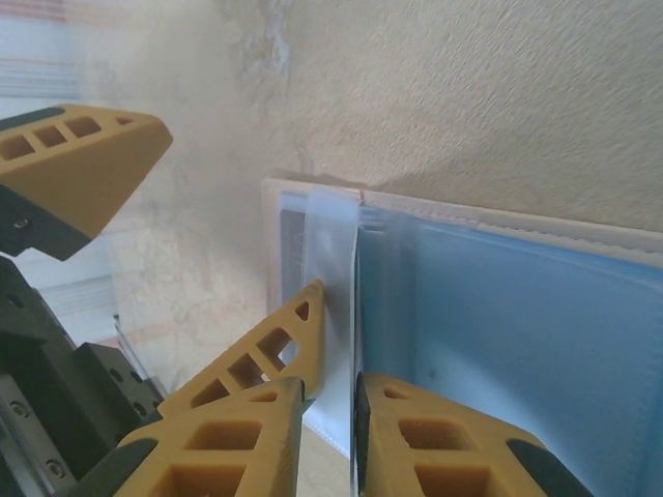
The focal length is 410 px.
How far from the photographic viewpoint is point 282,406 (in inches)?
2.94

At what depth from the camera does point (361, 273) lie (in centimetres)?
13.1

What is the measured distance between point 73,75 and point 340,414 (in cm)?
67.5

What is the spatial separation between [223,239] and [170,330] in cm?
18.9

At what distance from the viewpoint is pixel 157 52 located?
0.27m

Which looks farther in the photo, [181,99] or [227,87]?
[181,99]

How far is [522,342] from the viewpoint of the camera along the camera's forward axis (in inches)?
3.69

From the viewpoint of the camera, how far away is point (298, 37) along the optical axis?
0.475 feet

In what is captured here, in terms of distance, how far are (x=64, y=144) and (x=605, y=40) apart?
166mm

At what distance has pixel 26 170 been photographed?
0.465 feet

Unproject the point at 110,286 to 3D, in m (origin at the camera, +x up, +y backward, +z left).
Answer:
(-0.068, -0.687, 0.371)

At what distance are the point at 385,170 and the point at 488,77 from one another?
0.129 ft

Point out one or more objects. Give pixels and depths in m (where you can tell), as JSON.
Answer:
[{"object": "clear sleeve", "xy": [334, 233]}, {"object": "blue pocket", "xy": [518, 311], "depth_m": 0.093}]

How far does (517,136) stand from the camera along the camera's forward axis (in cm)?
8.9

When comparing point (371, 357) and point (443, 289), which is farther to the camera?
point (371, 357)

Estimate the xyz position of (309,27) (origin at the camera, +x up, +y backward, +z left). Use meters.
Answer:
(0.075, -0.139, 0.007)

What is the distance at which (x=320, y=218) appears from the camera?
0.15 m

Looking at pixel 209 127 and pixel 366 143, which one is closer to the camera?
pixel 366 143
